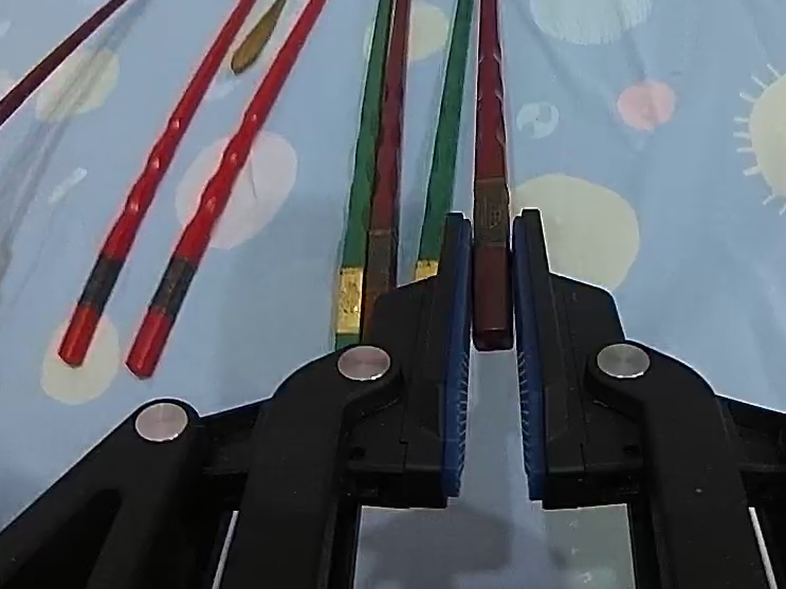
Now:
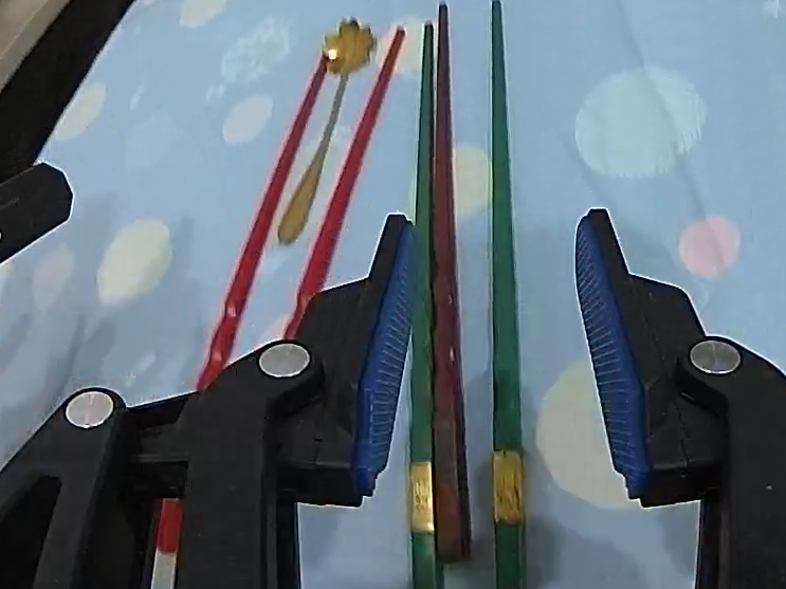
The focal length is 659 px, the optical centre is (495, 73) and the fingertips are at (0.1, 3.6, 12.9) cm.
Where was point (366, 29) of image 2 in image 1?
out of view
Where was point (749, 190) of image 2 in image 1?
[687, 66]
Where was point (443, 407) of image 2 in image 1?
[380, 217]
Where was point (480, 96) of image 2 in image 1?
out of view
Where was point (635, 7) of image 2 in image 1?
out of view
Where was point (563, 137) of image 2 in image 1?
[518, 4]
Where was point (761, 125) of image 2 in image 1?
[702, 17]
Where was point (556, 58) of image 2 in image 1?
out of view
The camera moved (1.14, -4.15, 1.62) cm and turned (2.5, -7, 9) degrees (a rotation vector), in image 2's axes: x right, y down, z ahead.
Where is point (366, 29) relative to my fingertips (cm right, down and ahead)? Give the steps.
Same point in image 1: out of view, so can't triangulate
Depth ≈ 30.7 cm
Right of the camera = (x - centre x) * depth / focal length = (366 - 495) * 30.7 / 659 = -6.0 cm
Down from the camera = (y - centre y) * depth / focal length = (29 - 73) * 30.7 / 659 = -2.0 cm
Offset = (right, down, depth) - fingertips = (-6.0, -2.0, 30.7) - (0.1, 3.6, 12.9) = (-6.1, -5.6, 17.8) cm
Would the fingertips close on that exact spot? no
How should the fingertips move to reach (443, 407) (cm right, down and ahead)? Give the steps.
Same point in image 1: (380, 217)
Lens distortion: too large to triangulate
Depth ≈ 16.6 cm
Right of the camera ≈ -1.4 cm
Down from the camera ≈ 9.3 cm
Offset = (right, down, depth) - fingertips = (-1.4, 9.3, 16.6) - (0.1, 3.6, 12.9) = (-1.5, 5.7, 3.7) cm
Would the fingertips close on that exact spot? no
